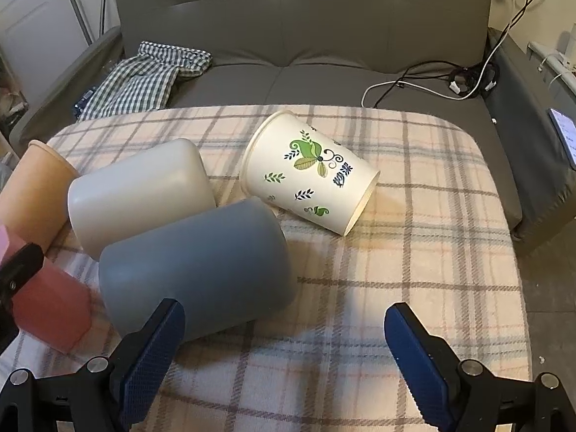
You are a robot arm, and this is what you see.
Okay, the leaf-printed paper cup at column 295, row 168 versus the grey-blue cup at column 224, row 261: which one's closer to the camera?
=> the grey-blue cup
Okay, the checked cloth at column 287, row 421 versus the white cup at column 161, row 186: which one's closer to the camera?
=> the checked cloth
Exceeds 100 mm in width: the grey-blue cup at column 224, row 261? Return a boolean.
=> false
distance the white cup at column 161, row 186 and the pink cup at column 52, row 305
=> about 118 mm
